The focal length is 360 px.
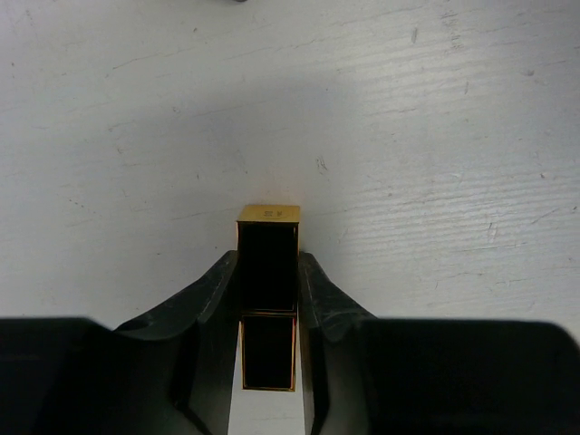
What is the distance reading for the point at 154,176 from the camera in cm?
14.8

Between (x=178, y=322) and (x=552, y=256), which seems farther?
(x=552, y=256)

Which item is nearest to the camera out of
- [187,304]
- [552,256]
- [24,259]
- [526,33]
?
[187,304]

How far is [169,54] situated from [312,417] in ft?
0.426

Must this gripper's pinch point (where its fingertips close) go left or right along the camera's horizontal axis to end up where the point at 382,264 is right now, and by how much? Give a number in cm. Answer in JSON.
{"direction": "right", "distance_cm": 4.7}

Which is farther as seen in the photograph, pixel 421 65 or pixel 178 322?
pixel 421 65

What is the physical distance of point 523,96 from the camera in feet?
0.410

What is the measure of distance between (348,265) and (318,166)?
4.4cm

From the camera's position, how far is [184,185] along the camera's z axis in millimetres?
148

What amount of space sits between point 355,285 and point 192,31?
119 mm

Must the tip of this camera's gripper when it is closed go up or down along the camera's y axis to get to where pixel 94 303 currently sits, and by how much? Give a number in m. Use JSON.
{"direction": "down", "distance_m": 0.023}

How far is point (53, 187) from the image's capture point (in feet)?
0.508

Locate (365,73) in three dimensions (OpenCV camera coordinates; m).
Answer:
(0.030, -0.053, 0.128)

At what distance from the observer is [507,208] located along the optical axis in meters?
0.137

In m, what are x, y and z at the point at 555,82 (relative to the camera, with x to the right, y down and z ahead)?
(0.095, -0.048, 0.123)

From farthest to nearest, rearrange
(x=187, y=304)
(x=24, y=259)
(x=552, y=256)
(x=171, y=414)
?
(x=24, y=259) > (x=552, y=256) > (x=187, y=304) > (x=171, y=414)

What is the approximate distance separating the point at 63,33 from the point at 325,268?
139 mm

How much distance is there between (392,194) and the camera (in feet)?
0.459

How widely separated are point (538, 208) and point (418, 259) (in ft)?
0.159

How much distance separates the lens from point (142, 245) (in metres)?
0.158

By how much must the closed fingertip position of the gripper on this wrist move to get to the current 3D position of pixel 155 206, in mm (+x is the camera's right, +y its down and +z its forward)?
(-49, -23, 3)

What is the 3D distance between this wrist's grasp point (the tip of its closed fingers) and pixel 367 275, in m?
0.042

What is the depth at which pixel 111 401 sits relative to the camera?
43 mm

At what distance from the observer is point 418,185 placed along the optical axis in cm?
13.8

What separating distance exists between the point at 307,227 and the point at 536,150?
0.090 metres

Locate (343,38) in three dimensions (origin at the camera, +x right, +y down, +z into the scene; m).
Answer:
(0.021, -0.065, 0.126)
